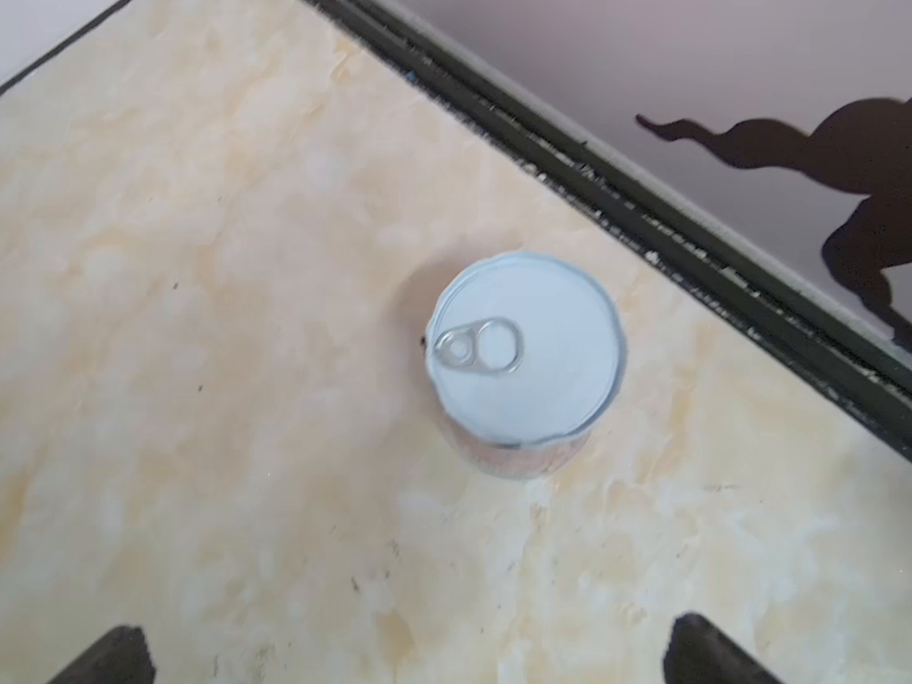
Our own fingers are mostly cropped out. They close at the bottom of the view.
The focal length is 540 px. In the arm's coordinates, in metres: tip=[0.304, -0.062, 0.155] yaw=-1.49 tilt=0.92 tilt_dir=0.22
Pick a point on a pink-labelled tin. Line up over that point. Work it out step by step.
Pink-labelled tin: pixel (525, 331)
Where the gripper would land: (460, 625)
Gap right in the image ≈ 0.033 m
Gap up in the image ≈ 0.096 m
Image right, in the arm's axes = (cos(yaw), sin(yaw)) = (cos(-1.49), sin(-1.49)) = (0.081, -0.997)
Image up, in the arm's axes = (-sin(yaw), cos(yaw)) = (0.997, 0.081)
Move = gap right * image right + gap up * image up = 0.033 * (0.081, -0.997) + 0.096 * (0.997, 0.081) = (0.098, -0.025) m
Goal = tip + move = (0.304, -0.062) + (0.098, -0.025) = (0.402, -0.087) m
Distance to move = sqrt(0.098^2 + (-0.025)^2) = 0.101 m
Lined up already (within 0.02 m)? 0.101 >= 0.02, so no
